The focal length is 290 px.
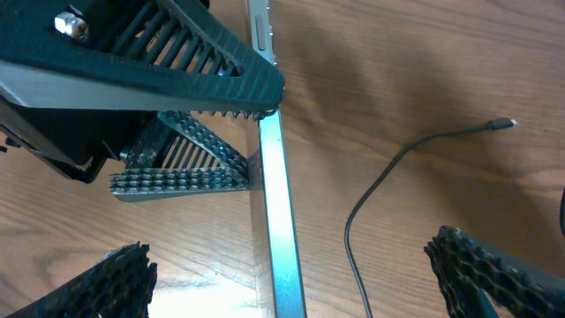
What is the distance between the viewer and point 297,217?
327 millimetres

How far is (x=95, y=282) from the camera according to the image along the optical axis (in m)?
0.071

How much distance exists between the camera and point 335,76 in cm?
36.8

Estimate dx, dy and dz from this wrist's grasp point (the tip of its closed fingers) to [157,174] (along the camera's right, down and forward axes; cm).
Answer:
(-7.0, -2.5, 6.8)

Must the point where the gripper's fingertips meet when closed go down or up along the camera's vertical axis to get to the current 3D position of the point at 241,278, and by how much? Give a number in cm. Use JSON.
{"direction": "down", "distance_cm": 9.8}

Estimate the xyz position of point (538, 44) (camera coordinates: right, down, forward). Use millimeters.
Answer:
(332, -145, 365)

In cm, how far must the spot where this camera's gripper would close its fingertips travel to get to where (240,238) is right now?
24.1

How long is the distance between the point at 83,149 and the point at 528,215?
415mm

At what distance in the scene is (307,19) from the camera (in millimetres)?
390

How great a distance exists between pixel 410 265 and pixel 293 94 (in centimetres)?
23.9

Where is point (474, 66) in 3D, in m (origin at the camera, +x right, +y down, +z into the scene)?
(0.248, -0.116, 0.362)

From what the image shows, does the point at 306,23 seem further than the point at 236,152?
Yes

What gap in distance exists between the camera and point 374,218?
32.3 cm

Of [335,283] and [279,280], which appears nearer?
[279,280]

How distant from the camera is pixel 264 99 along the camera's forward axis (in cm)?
9.2

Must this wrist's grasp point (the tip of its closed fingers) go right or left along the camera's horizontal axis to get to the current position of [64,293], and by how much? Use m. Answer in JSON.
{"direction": "left", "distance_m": 0.049}

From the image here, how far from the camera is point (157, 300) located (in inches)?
12.32

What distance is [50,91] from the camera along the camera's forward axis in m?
0.075

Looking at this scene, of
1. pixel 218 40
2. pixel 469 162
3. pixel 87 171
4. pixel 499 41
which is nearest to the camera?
pixel 218 40

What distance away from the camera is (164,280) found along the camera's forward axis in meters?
0.318

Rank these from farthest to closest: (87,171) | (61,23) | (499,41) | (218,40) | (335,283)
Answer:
(499,41), (335,283), (87,171), (218,40), (61,23)

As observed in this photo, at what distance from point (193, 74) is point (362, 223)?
283mm

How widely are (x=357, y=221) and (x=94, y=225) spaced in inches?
12.05

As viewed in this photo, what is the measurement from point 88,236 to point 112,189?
0.769 ft

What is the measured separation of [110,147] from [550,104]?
0.466m

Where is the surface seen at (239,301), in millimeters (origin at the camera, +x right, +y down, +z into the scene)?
(-43, 156, 308)
